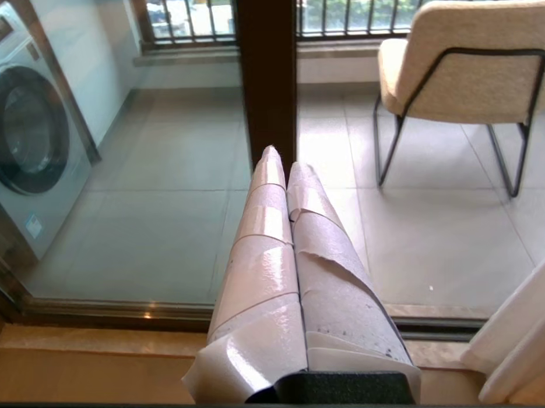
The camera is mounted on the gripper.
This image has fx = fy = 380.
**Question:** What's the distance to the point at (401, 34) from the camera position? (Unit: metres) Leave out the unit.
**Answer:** 2.13

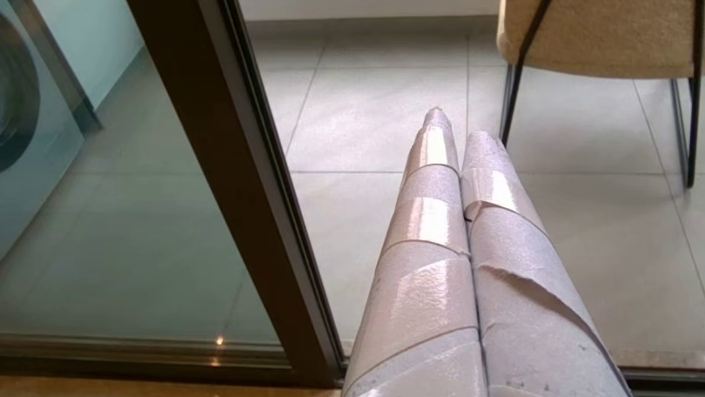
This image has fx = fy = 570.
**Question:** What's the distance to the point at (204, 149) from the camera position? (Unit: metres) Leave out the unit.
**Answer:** 0.78

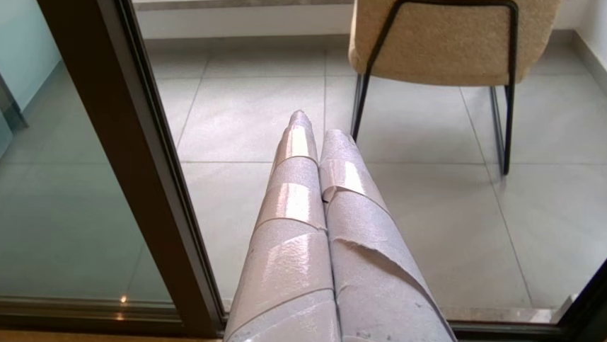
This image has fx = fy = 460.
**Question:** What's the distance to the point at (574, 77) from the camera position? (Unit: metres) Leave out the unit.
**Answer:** 2.12

